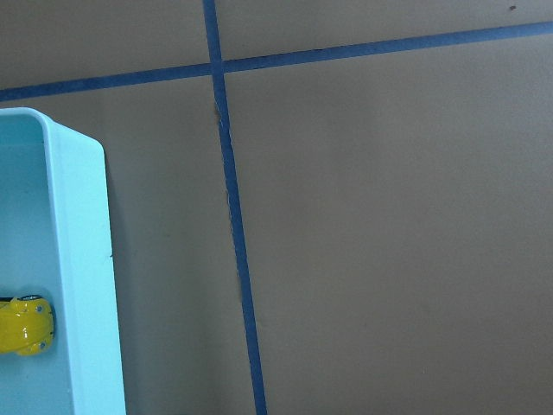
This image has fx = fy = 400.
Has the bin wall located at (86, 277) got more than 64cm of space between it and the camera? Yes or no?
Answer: No.
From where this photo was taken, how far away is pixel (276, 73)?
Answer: 34.8cm.
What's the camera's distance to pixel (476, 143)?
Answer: 35.4cm.
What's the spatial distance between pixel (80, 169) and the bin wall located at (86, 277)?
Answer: 8.0cm.
